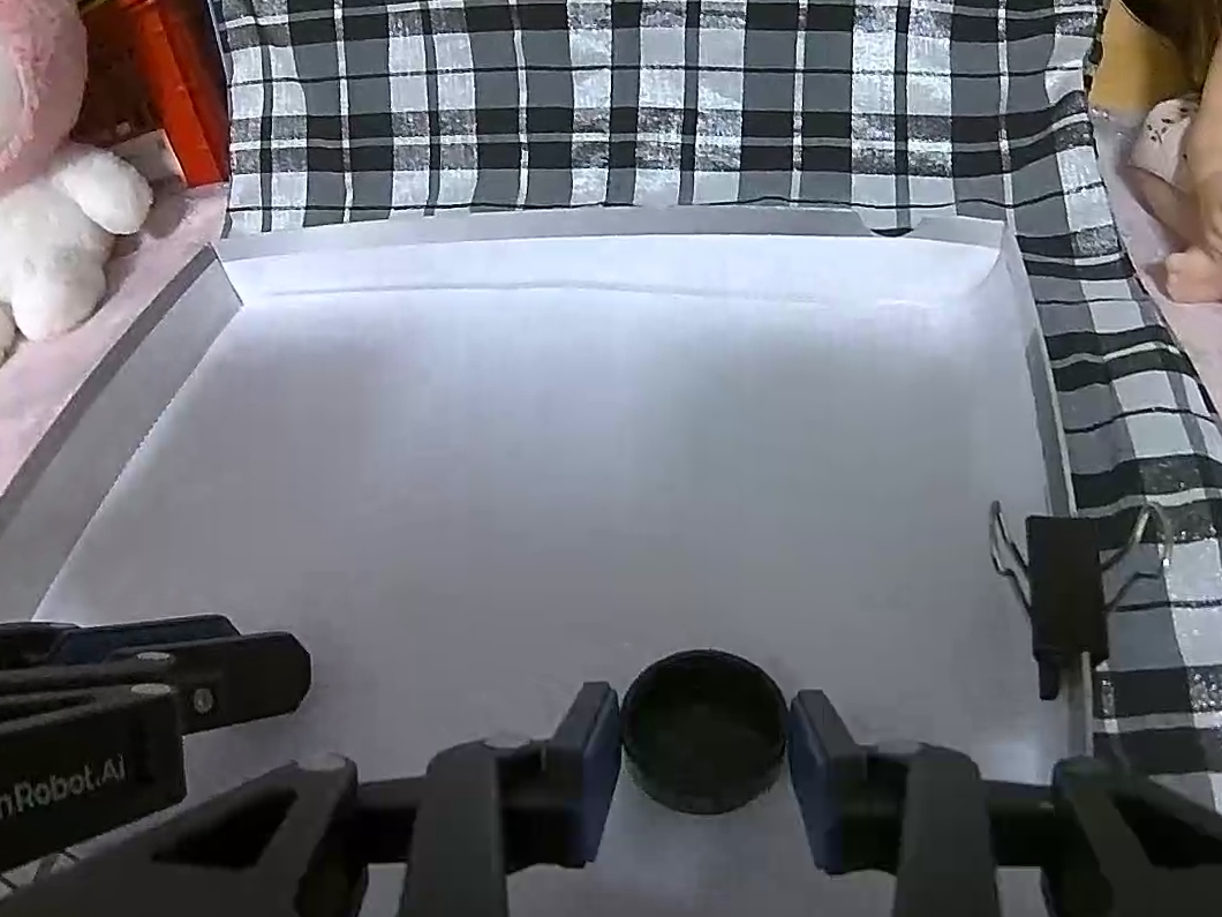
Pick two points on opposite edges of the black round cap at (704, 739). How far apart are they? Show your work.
True size: about 3.5 cm
Endpoints: (704, 649), (704, 814)
Size in pixels = 814 - 649 = 165 px
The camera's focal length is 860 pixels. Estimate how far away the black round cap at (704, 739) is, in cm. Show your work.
Depth = focal length * true size / size in pixels = 860 * 3.5 / 165 = 18.2 cm
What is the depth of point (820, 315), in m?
0.269
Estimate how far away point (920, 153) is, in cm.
32.6
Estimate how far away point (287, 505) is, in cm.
24.0
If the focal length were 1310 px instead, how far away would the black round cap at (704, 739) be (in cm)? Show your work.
Depth = focal length * true size / size in pixels = 1310 * 3.5 / 165 = 27.8 cm
